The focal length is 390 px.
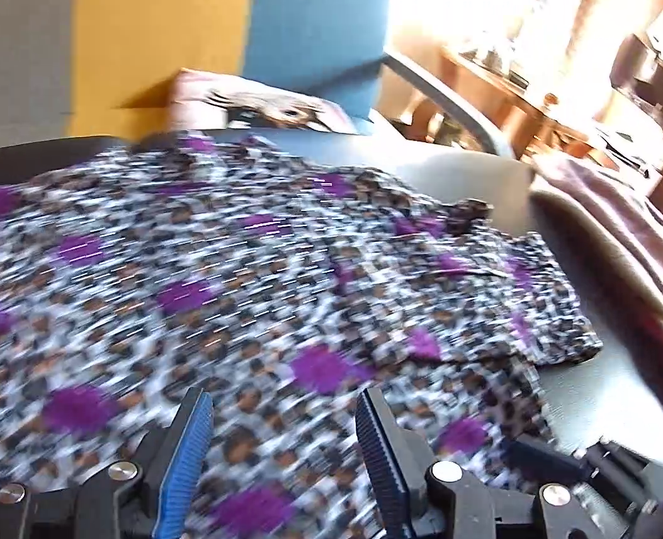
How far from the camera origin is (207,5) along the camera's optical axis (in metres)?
0.58

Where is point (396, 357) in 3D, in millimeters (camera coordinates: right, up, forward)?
(39, -51, 219)

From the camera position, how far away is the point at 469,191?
0.43 meters

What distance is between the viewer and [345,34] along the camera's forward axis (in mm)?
723

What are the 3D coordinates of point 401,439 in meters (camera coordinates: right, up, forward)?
(0.018, -0.041, 0.086)

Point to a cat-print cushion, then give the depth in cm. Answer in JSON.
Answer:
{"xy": [266, 105], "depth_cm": 62.9}

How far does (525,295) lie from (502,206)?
16.3cm

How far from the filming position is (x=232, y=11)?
0.61 m

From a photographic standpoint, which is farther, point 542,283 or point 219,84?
point 219,84

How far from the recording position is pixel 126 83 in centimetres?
62.3

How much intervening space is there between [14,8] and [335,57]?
0.69 metres

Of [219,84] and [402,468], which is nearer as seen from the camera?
[402,468]

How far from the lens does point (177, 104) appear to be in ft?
1.93

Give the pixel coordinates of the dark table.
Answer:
[600, 408]

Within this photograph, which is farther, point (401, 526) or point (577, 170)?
point (577, 170)

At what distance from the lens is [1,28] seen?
422 millimetres

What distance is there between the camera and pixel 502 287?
0.29 metres

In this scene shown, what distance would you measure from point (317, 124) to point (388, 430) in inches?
24.11

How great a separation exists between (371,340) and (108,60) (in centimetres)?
72.0
